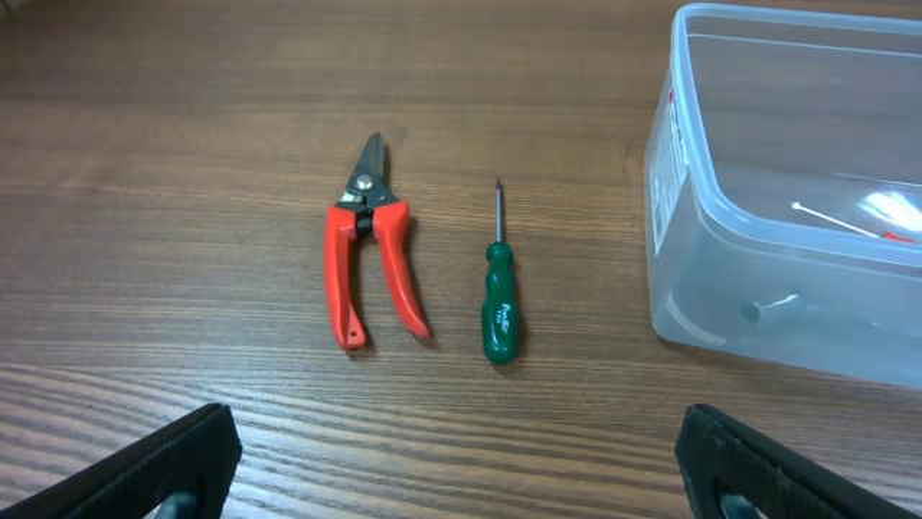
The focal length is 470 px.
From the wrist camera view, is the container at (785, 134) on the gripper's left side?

no

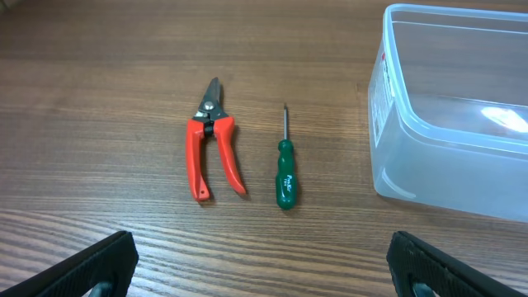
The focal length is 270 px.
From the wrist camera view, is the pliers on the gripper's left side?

yes

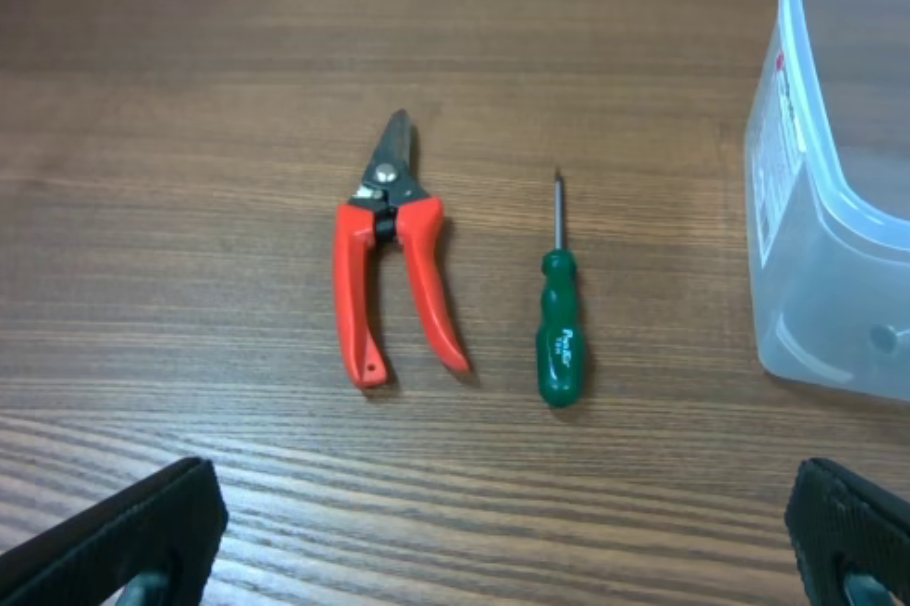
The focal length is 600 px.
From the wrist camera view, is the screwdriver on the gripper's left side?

no

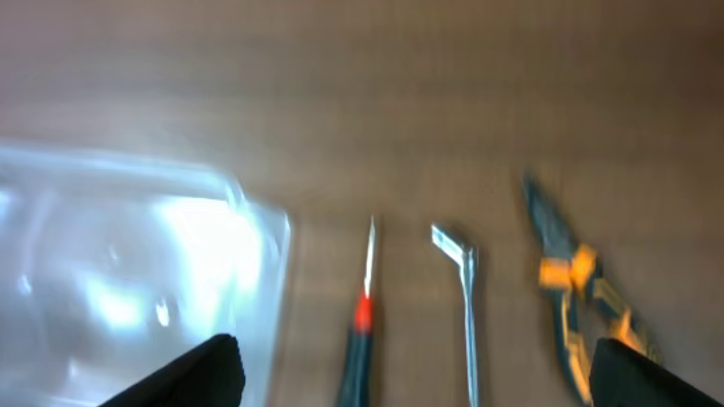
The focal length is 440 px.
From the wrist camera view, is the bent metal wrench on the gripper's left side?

no

